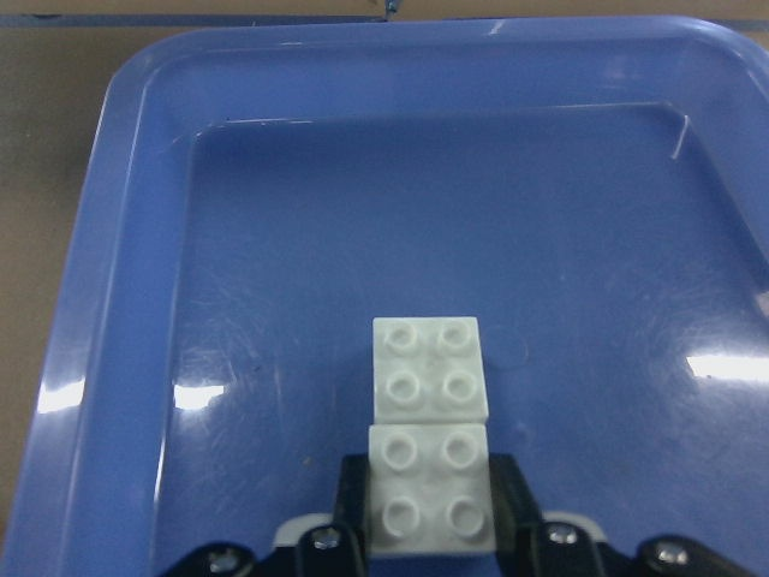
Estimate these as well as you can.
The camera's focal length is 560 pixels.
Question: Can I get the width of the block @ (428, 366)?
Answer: Roughly 3.1 cm.

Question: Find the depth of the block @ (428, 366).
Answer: Approximately 16.3 cm.

